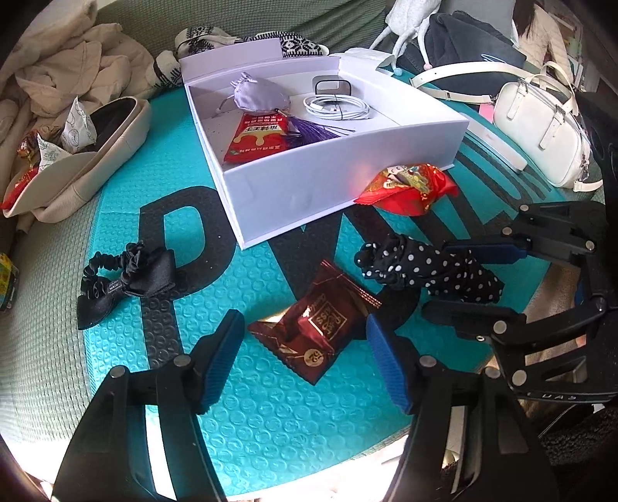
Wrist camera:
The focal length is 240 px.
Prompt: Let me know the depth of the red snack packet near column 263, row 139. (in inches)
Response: Maybe 8.0 in.

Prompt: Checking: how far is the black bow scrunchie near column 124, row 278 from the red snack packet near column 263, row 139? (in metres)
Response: Looks like 0.166 m.

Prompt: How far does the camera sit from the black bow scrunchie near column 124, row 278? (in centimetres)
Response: Roughly 11.7 cm.

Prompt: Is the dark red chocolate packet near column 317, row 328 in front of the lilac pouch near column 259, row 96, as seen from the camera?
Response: Yes

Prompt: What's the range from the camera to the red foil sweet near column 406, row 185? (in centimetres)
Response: 13.9 cm, roughly.

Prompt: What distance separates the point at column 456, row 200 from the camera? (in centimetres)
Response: It's roughly 17.8 cm from the lens.

